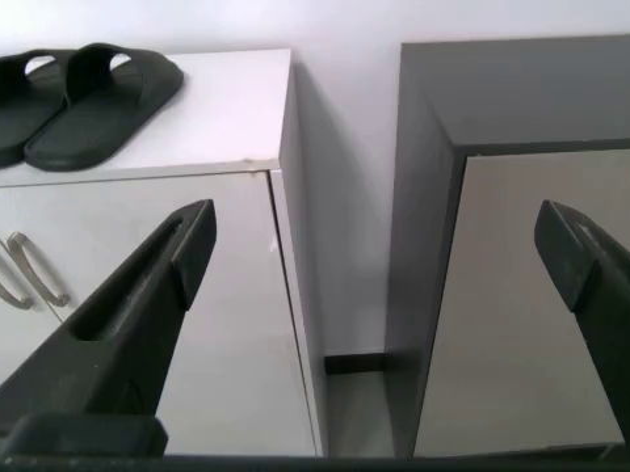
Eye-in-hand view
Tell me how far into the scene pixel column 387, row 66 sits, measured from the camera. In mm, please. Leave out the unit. 637
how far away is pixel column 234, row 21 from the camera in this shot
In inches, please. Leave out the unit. 23.4
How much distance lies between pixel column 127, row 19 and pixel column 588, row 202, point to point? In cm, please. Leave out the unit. 61.0
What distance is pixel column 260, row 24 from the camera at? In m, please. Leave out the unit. 0.598
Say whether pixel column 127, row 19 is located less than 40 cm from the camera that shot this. nope
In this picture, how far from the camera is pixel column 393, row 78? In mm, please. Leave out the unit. 648
